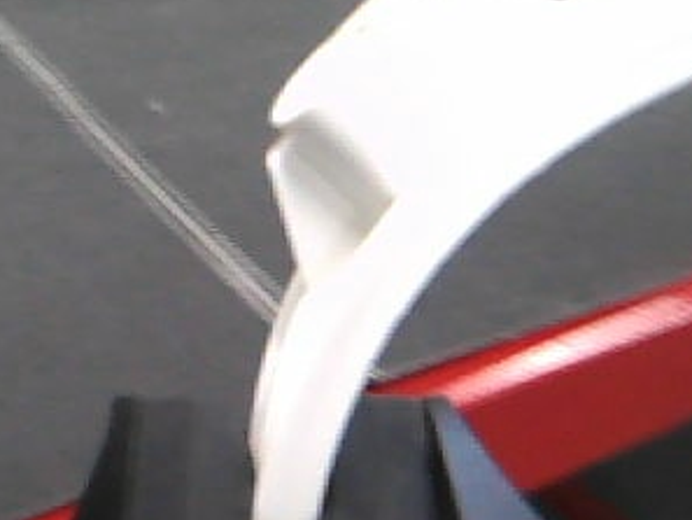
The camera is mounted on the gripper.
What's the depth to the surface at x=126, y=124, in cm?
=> 102.0 cm
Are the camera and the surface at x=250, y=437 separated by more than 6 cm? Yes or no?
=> yes
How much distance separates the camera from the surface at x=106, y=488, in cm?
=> 10.2 cm
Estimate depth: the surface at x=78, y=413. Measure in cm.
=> 66.4 cm
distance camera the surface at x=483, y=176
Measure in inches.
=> 4.3 in
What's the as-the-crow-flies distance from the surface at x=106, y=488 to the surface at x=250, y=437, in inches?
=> 0.6 in
